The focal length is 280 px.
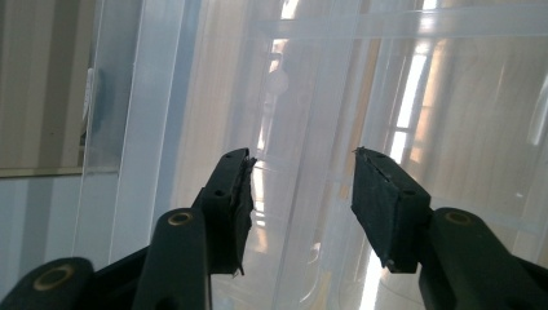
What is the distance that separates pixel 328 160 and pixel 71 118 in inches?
47.47

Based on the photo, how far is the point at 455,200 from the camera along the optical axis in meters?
0.239

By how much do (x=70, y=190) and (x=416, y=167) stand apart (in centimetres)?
130.3

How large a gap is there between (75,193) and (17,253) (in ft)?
0.886

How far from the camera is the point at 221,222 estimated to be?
0.078 m

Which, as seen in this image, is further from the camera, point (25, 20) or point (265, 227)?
point (25, 20)

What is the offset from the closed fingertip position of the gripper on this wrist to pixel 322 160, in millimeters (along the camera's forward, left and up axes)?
(191, -42, -1)

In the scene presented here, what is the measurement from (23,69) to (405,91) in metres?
1.251

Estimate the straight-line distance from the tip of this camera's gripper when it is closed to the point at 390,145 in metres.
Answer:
0.185

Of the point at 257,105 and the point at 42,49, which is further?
the point at 42,49

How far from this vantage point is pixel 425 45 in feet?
0.828

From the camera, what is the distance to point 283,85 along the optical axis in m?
0.330

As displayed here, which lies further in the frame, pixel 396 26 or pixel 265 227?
pixel 265 227

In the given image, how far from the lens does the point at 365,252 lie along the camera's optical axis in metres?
0.277

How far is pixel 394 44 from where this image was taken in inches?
10.49

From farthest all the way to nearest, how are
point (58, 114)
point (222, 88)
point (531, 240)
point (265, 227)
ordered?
point (58, 114) → point (222, 88) → point (265, 227) → point (531, 240)

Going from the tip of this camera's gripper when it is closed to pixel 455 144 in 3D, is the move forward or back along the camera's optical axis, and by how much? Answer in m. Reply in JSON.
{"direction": "forward", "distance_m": 0.127}

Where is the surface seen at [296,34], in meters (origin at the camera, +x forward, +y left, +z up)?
(0.323, -0.027, 0.138)

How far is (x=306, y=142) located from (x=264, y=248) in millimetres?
140

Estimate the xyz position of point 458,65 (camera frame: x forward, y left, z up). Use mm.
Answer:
(239, -159, 76)

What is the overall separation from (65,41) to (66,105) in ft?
0.786

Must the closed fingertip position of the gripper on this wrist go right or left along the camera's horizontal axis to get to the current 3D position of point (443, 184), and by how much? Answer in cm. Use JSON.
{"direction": "right", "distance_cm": 13.9}

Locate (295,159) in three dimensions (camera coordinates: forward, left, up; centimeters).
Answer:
(32.1, -2.5, -0.7)

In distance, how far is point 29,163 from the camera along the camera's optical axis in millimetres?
1028

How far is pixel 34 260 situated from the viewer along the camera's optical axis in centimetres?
106.9

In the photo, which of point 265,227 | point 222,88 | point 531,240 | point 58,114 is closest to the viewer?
point 531,240

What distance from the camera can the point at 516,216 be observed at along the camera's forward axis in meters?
0.217
